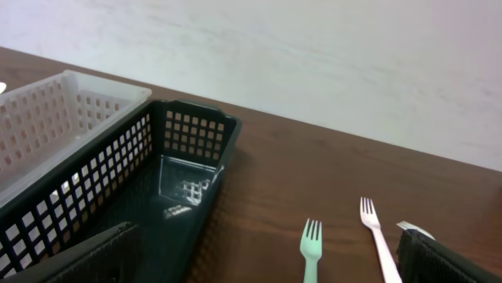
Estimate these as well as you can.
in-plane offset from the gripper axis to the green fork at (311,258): Right by 4.8 centimetres, then down by 16.7 centimetres
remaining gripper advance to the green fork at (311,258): 15.3 centimetres
